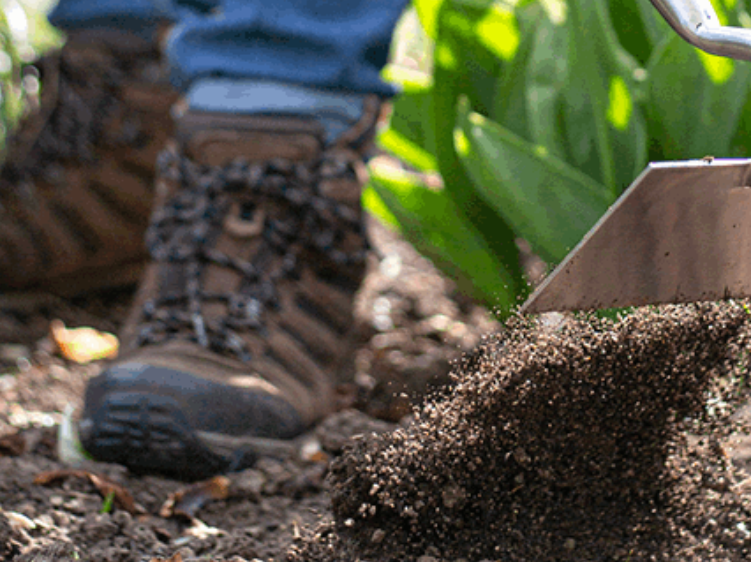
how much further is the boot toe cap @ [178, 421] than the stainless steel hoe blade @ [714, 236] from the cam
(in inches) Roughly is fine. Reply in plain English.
Around 6 in, I think.
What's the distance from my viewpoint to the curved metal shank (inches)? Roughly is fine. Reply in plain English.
I'd say 27 in.
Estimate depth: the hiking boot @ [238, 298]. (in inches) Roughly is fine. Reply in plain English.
Maybe 37 in.
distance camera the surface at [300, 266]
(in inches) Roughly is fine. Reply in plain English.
About 38 in.
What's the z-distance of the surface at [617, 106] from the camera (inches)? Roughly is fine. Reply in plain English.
35 in.
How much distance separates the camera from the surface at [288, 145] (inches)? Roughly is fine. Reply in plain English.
Its depth is about 38 in.
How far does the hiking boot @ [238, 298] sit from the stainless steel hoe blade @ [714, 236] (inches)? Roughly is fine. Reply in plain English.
Around 13 in.
